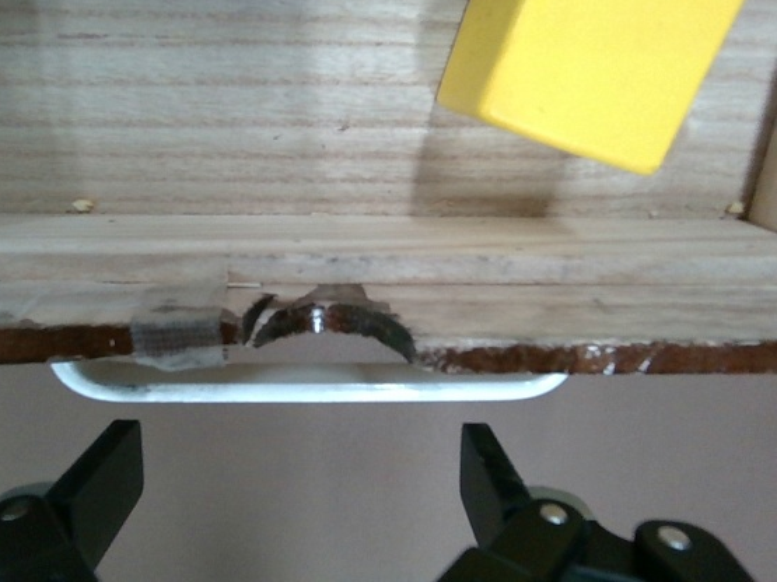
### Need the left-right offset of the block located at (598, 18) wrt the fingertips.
right 7.0 cm

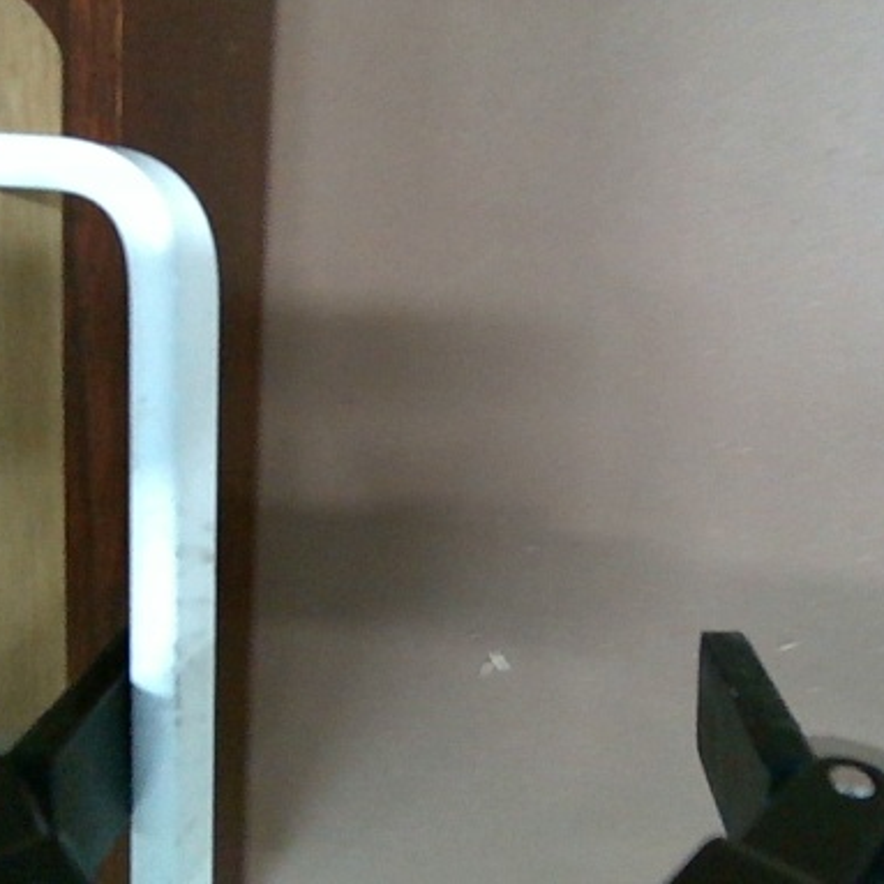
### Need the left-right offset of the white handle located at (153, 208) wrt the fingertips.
left 3.8 cm

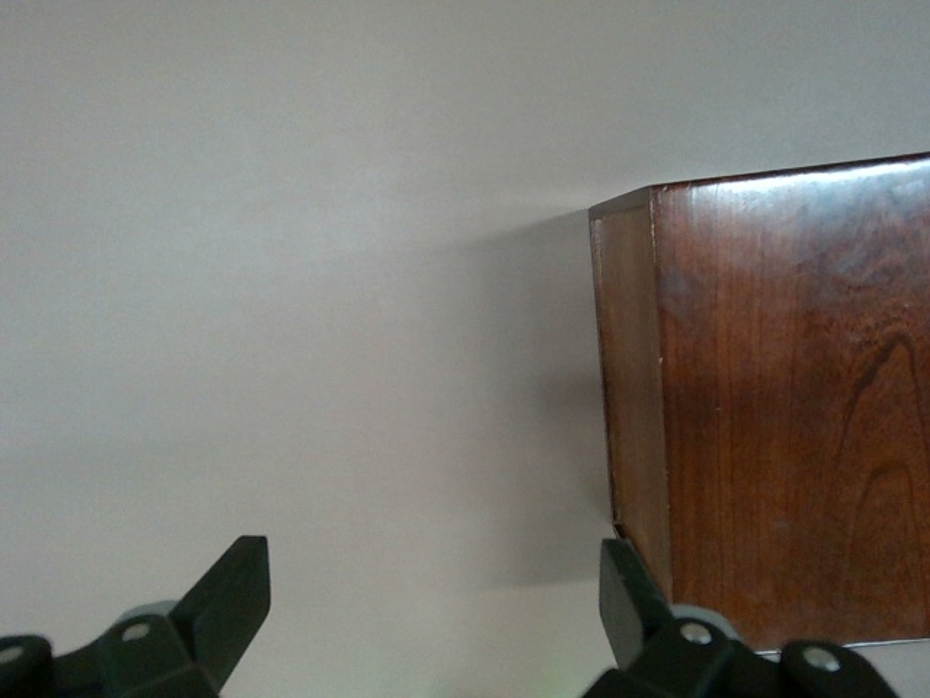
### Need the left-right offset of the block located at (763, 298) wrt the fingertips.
right 20.2 cm

